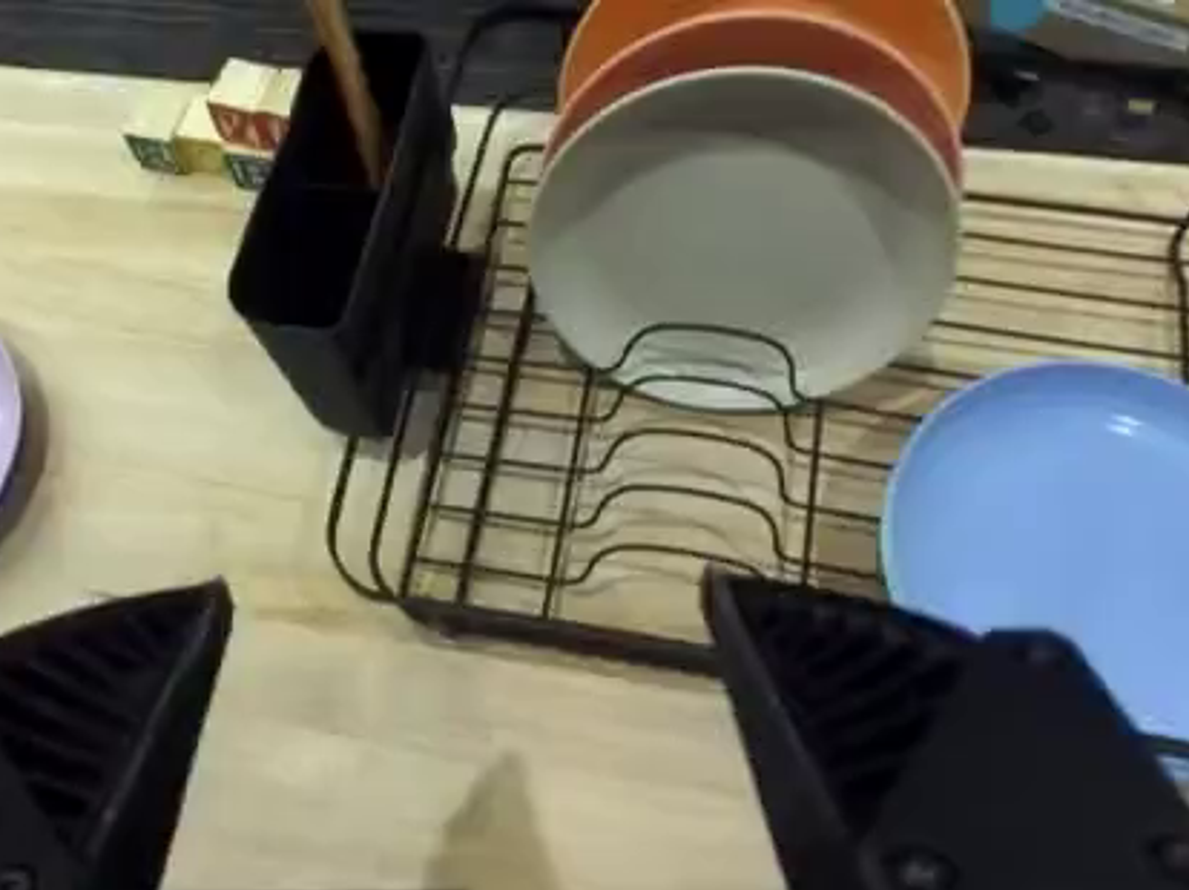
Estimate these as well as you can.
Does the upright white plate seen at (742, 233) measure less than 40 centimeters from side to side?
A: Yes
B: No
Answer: A
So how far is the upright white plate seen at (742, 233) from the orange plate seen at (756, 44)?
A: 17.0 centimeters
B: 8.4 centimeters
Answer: B
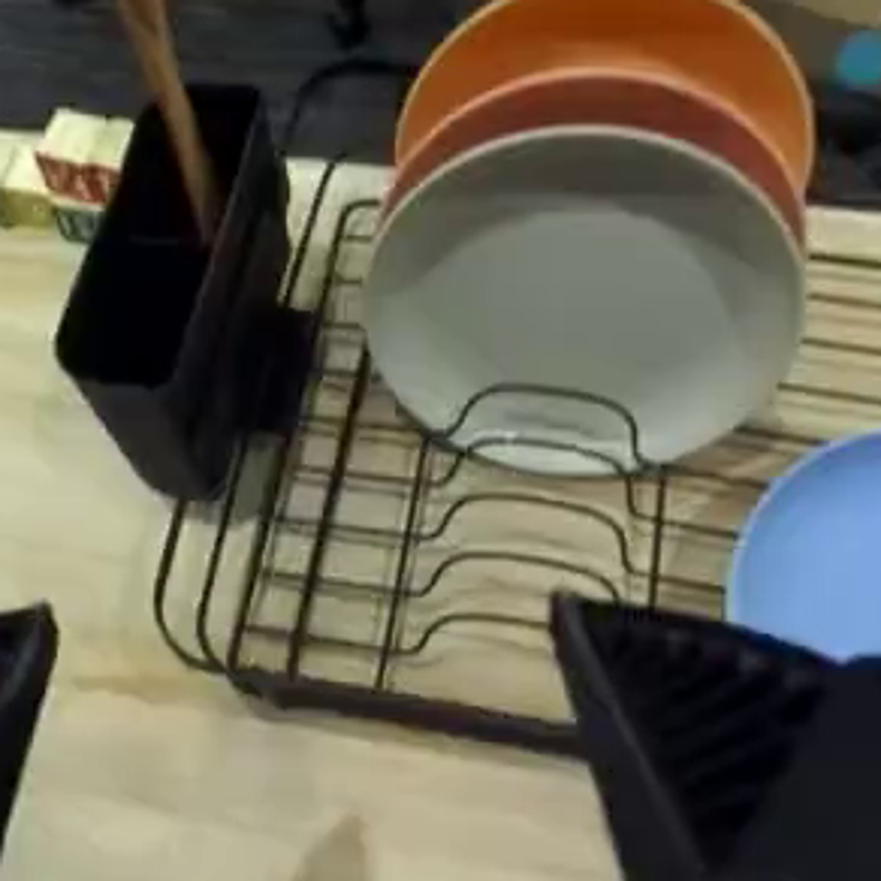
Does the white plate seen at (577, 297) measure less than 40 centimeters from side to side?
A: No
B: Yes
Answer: B
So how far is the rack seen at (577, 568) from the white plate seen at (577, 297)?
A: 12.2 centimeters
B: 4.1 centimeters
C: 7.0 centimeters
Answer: A
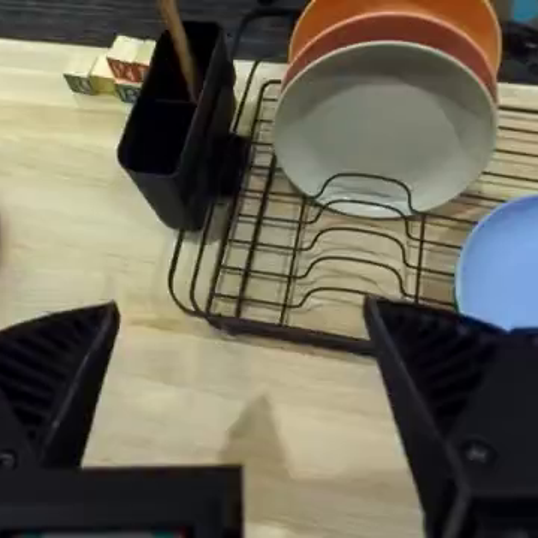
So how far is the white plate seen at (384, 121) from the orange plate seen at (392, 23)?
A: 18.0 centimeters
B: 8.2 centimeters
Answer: B
